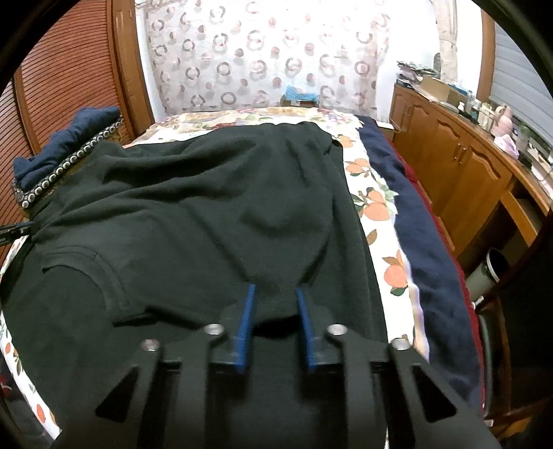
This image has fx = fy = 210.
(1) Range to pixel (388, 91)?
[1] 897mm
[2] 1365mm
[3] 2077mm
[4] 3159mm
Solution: [2]
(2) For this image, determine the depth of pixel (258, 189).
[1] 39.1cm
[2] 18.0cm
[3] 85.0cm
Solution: [2]
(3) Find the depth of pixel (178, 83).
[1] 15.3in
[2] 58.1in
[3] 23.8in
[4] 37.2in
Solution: [2]
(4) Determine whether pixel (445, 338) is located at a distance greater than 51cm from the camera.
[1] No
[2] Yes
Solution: [1]
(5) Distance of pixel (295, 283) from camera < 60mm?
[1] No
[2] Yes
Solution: [1]
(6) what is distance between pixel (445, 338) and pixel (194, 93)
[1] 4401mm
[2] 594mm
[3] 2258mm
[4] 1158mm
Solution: [3]
